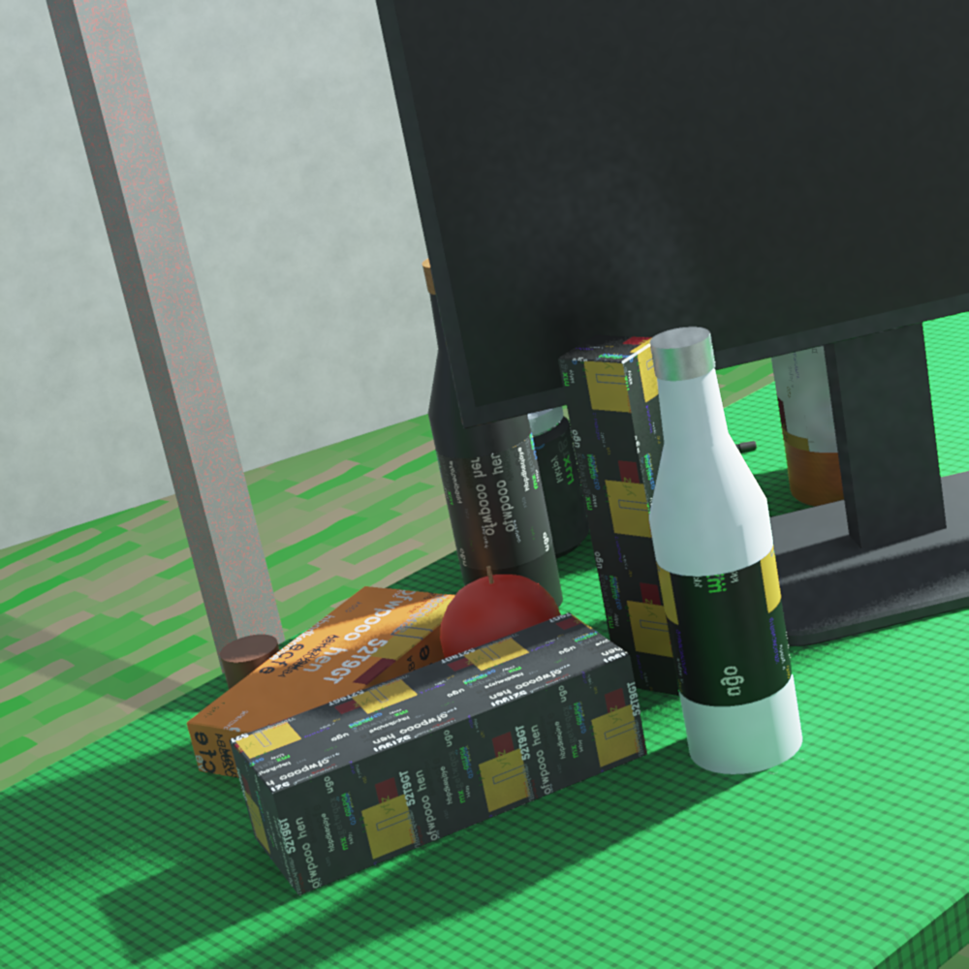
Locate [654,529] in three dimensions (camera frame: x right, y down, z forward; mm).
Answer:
(86, 23, 1068)

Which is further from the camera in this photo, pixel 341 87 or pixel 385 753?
pixel 341 87

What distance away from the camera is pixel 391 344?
13.670 ft

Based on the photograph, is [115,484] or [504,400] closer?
[504,400]

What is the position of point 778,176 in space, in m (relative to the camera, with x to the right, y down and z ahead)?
(0.167, -0.175, 1.198)

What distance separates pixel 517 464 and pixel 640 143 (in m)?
0.21

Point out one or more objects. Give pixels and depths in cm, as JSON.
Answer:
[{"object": "box", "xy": [438, 750], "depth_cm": 107.9}]

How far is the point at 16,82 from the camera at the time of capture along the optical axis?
147.79 inches

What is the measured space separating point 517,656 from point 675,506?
0.454 ft

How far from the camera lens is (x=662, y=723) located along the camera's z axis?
1.16 meters

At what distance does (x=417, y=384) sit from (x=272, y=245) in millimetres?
417

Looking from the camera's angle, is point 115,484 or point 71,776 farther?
point 115,484

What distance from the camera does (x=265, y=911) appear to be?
1062mm

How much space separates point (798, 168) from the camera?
1198 millimetres

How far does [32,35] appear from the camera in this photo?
3.74 m

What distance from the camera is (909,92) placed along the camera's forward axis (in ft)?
3.91

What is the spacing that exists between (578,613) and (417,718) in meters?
0.24

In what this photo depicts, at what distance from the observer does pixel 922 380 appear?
126.6 cm
